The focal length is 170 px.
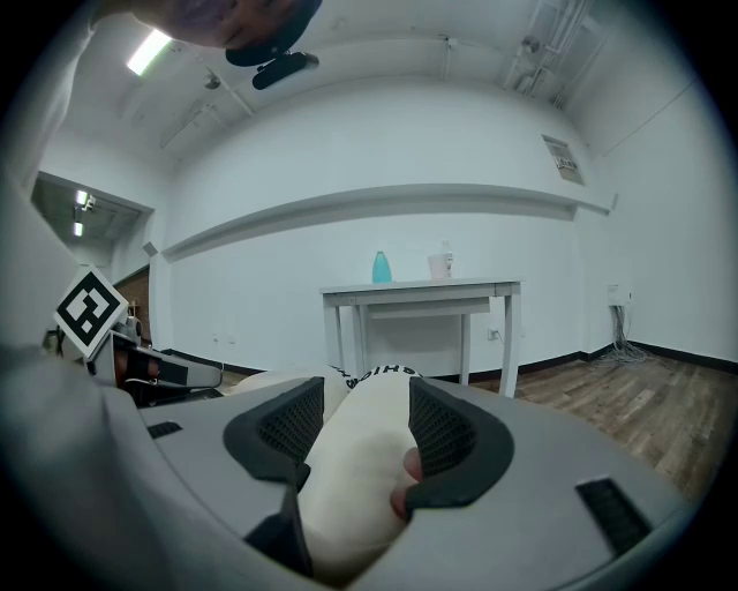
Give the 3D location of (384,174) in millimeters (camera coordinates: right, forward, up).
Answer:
(132, 1091, 845)

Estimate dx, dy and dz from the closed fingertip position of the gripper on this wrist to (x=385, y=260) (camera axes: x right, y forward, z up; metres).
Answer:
(0.088, 0.591, 0.190)

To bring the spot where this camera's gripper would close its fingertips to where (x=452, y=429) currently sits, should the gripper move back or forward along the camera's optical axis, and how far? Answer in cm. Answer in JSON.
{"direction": "back", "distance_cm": 5.4}

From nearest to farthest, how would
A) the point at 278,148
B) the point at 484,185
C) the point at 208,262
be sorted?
the point at 484,185 < the point at 278,148 < the point at 208,262

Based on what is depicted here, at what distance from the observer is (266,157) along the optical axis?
1.280 meters

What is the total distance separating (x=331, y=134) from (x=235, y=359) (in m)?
2.314

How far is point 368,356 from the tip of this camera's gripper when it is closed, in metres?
1.183

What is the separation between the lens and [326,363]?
130.3 centimetres

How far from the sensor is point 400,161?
1071mm

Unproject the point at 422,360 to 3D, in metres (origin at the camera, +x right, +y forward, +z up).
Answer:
(0.403, 1.159, -0.475)

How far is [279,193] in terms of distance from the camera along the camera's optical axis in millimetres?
1240

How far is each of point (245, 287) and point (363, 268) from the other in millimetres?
1150

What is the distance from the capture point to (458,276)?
3.745ft

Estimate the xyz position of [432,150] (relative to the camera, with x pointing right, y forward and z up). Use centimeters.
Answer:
(49.7, 102.9, 106.2)

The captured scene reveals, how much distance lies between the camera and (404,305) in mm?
661

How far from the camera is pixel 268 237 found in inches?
55.57

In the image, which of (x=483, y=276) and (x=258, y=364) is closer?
(x=483, y=276)

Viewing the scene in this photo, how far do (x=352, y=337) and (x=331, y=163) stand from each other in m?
1.362

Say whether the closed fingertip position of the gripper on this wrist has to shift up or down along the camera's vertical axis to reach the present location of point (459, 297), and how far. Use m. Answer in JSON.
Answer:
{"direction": "up", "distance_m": 0.041}

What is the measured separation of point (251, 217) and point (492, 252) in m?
2.024

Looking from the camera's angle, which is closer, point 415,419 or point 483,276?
point 415,419

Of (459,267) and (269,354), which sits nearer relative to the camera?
(459,267)

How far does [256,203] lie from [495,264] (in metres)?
1.998

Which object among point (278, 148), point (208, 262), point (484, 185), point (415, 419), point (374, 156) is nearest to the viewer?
point (415, 419)

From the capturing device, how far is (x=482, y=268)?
43.66 inches

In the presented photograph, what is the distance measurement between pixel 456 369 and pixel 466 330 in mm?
325

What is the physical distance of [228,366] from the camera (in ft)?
4.884
